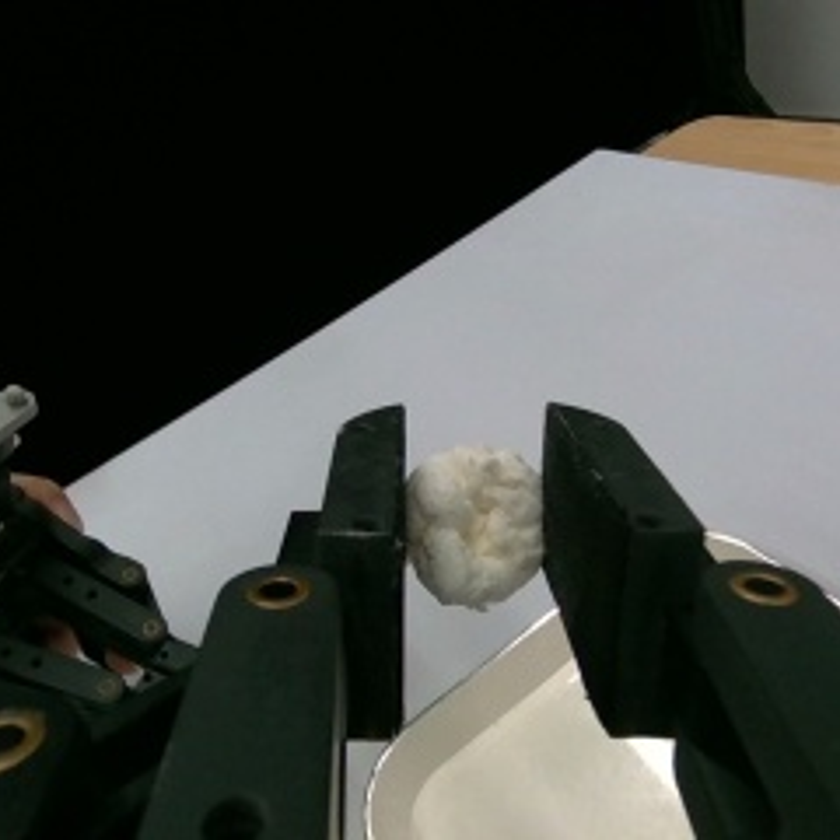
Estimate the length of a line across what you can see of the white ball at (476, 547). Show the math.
Actual span ≈ 2.1 cm
Opposite edges: (476, 446), (476, 610)
Span in the image = 610 - 446 = 164 px
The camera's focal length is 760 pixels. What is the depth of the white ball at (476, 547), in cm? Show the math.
Distance from the camera = focal length · actual span / span in the image = 760 · 2.1 / 164 = 9.7 cm
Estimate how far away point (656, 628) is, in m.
0.07
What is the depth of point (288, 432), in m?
0.46
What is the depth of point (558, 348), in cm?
41.0
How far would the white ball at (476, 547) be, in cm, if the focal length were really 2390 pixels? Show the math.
Distance from the camera = focal length · actual span / span in the image = 2390 · 2.1 / 164 = 30.6 cm
